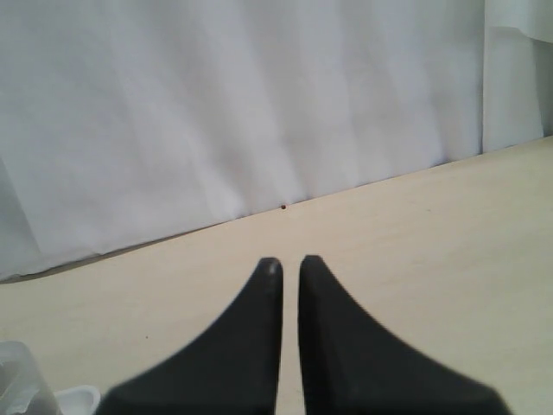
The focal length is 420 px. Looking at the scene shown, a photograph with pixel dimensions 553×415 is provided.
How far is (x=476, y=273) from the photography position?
0.464m

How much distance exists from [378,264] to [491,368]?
0.601 ft

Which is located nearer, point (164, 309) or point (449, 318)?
point (449, 318)

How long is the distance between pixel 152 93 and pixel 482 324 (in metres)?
0.520

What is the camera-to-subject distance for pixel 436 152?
2.376 feet

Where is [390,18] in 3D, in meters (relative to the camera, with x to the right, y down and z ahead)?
(0.167, -0.248, 0.621)

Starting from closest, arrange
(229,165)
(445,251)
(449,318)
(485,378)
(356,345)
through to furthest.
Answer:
1. (356,345)
2. (485,378)
3. (449,318)
4. (445,251)
5. (229,165)

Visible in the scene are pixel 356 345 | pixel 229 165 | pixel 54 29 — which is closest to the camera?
pixel 356 345

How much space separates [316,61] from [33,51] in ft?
1.312

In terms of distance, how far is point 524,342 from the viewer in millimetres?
369

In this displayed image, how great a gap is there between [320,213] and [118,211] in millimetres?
335

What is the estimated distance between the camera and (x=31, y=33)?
587mm

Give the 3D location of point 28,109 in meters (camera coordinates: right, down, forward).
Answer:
(-0.361, -0.118, 0.628)

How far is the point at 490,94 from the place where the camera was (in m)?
0.680

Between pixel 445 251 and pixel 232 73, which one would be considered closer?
pixel 445 251

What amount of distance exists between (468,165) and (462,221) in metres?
0.181

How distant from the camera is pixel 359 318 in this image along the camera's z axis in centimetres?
8.2

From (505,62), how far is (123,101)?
58.3 cm

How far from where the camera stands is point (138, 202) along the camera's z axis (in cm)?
71.0

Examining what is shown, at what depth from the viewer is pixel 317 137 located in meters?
0.690

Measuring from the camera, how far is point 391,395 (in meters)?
0.053

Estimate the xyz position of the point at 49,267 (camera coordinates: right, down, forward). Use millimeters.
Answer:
(-384, 132, 731)
